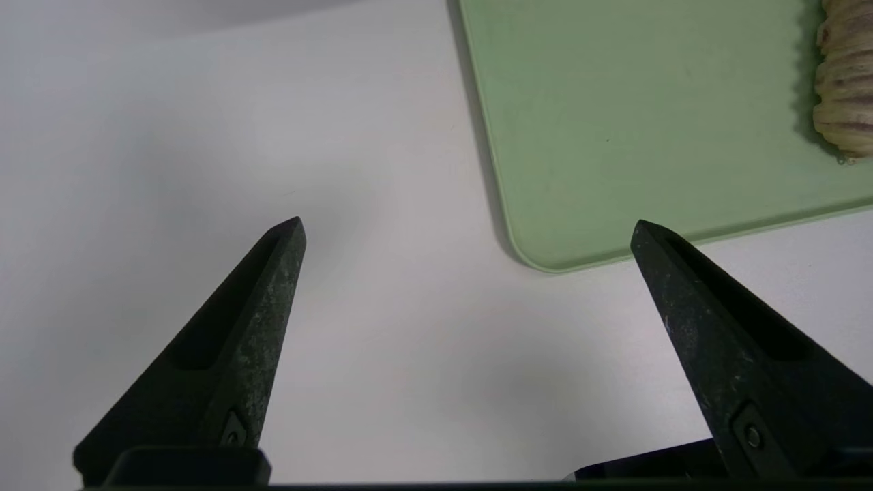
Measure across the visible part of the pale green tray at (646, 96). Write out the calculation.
Physical size ≈ 24.9 cm
Edges: (489, 141), (814, 72)
Apparent size = √((814 - 489)² + (141 - 72)²) = 332 px
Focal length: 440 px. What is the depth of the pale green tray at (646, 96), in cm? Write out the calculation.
Distance from the camera = focal length · physical size / apparent size = 440 · 24.9 / 332 = 33.0 cm
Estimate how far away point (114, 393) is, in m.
0.310
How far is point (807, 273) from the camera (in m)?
0.321
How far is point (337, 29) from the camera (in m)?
0.322
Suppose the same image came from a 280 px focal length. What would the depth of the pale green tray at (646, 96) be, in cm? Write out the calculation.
Distance from the camera = focal length · physical size / apparent size = 280 · 24.9 / 332 = 21.0 cm
